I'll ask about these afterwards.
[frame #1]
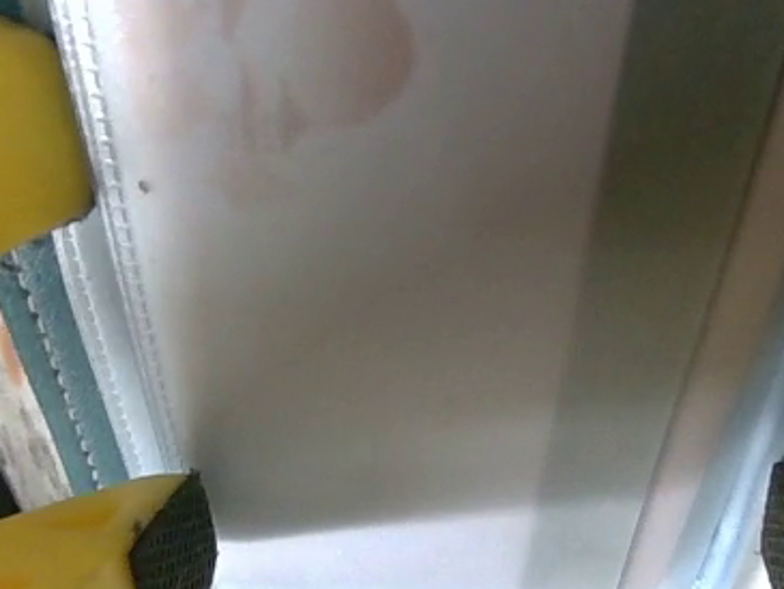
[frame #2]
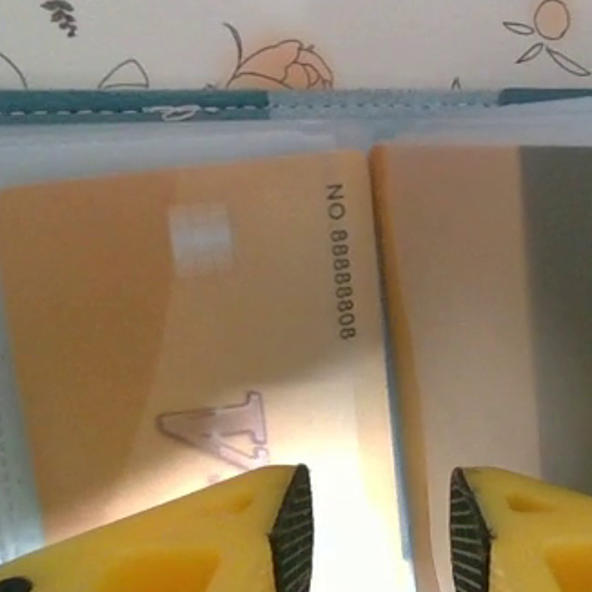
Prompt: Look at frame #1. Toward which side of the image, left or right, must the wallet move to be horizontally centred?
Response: left

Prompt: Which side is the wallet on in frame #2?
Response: left

